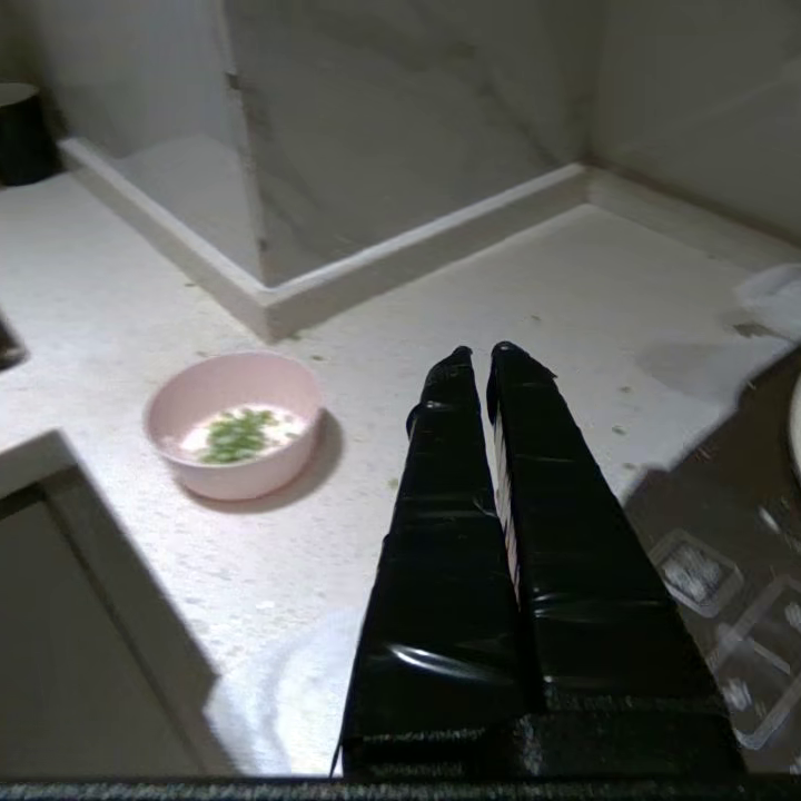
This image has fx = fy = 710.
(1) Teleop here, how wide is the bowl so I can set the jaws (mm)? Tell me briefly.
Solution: Best guess: 119 millimeters.
